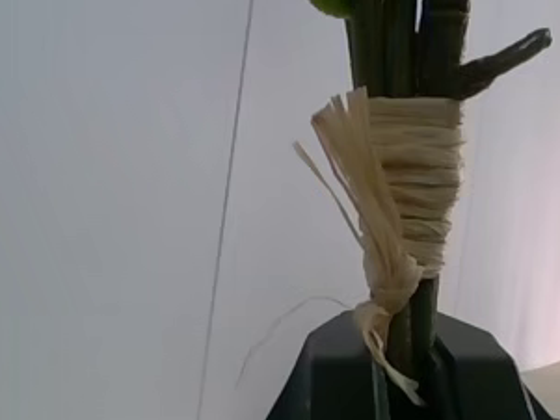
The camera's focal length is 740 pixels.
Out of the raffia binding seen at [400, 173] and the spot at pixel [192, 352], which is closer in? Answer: raffia binding seen at [400, 173]
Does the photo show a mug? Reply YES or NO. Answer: NO
